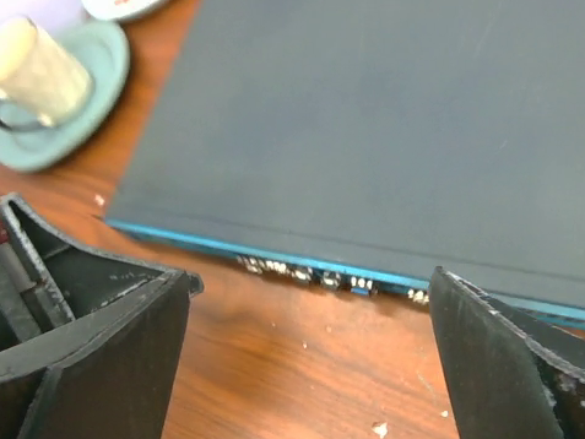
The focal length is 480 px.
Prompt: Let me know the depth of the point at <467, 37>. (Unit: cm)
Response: 34.9 cm

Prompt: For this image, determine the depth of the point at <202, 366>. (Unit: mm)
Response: 387 mm

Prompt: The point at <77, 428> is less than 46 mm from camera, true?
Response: No

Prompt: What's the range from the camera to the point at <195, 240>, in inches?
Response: 15.2 in

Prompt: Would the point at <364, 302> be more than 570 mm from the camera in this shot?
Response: No

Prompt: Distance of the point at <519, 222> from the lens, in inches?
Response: 11.1 in

